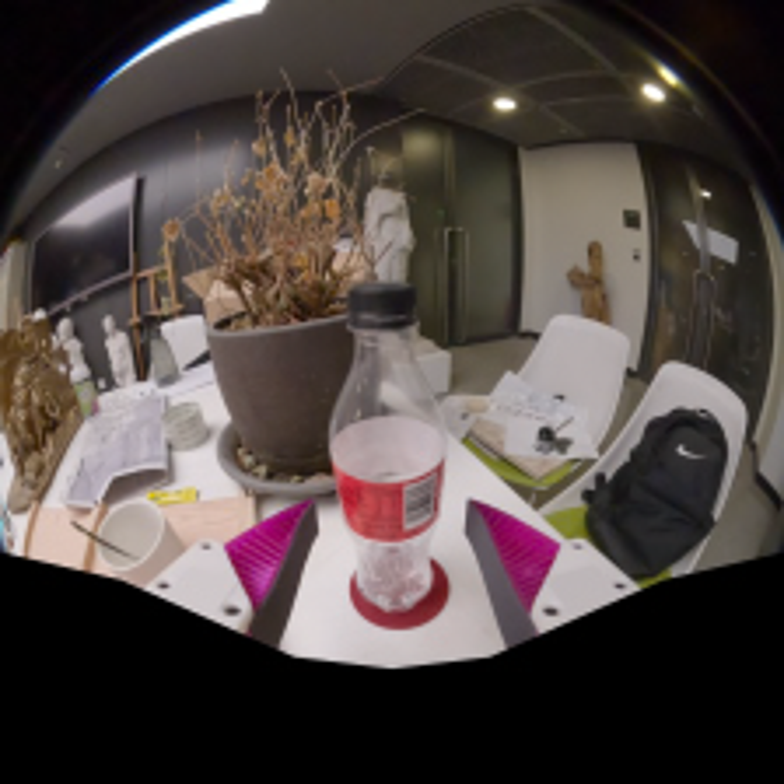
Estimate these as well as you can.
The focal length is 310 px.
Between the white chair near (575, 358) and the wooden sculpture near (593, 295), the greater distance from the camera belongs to the wooden sculpture.
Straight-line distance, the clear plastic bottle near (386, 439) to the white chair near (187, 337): 1.64 meters.
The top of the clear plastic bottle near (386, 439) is 0.24 meters above the work surface.
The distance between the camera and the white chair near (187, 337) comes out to 1.33 meters.
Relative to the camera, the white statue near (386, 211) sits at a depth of 1.76 meters.
